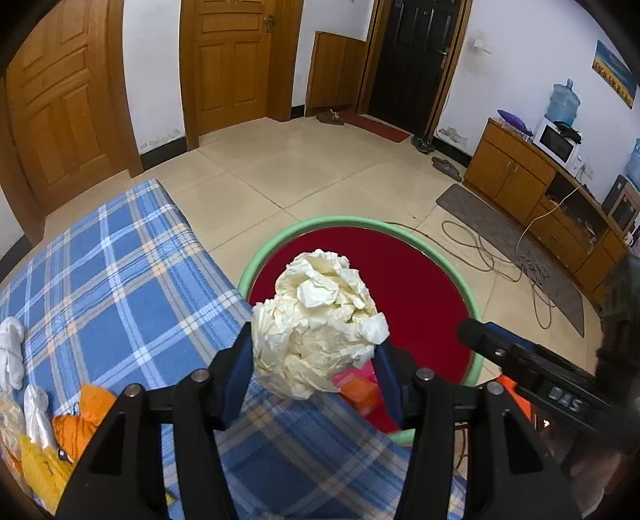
Let me know the depth of the spot at pixel <241, 97>.
Somewhere near 1648 mm.
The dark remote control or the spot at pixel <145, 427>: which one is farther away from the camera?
I don't see the dark remote control anywhere in the frame.
How far do you reckon the spot at pixel <290, 302> is from the spot at pixel <220, 359>?
It comes to 37 mm.
